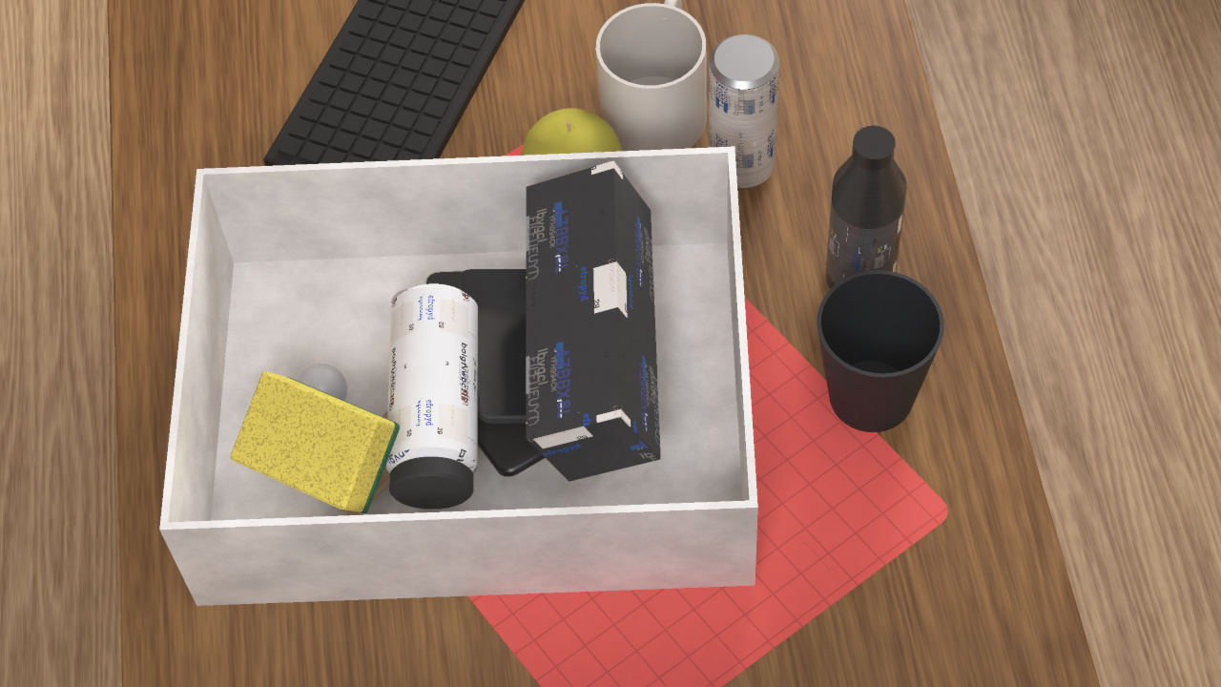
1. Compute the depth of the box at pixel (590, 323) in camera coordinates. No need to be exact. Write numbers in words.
Five feet.
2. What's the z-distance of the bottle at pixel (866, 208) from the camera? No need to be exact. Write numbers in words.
Five feet.
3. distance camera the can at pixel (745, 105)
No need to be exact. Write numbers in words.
Five feet.
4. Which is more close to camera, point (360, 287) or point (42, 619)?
Point (360, 287).
